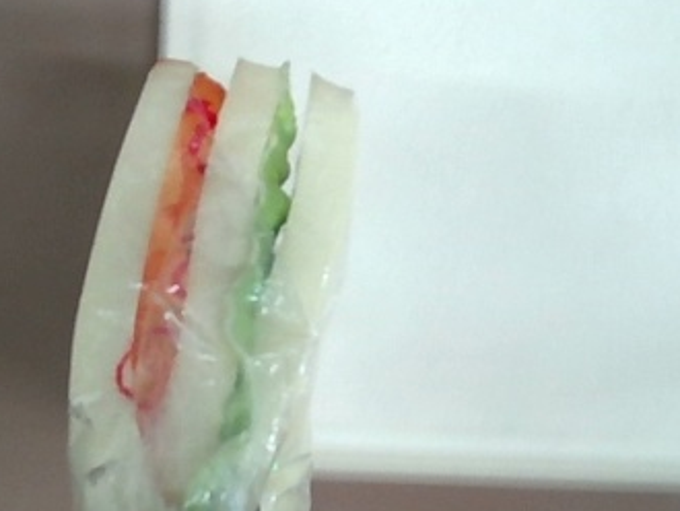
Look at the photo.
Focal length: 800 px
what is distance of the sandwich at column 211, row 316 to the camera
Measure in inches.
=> 5.1 inches.
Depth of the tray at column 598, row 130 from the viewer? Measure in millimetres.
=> 327 millimetres.
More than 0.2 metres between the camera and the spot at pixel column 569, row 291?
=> Yes.
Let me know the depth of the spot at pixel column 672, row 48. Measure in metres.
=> 0.318 metres.
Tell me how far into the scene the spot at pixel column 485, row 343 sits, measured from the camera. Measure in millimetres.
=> 355 millimetres.
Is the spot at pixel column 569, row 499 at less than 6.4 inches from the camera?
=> No.
